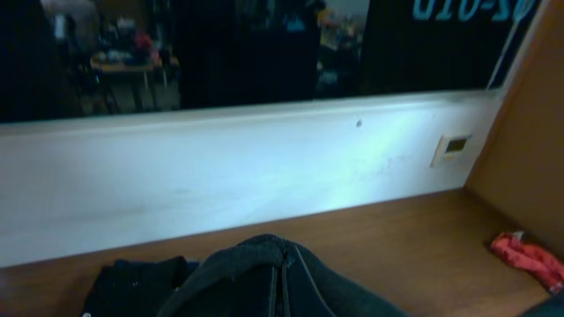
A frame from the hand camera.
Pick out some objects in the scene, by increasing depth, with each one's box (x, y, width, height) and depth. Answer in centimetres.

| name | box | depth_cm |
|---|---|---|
| black cloth | [83, 257, 114, 60] | 59.1 |
| red cloth | [490, 233, 74, 61] | 79.7 |

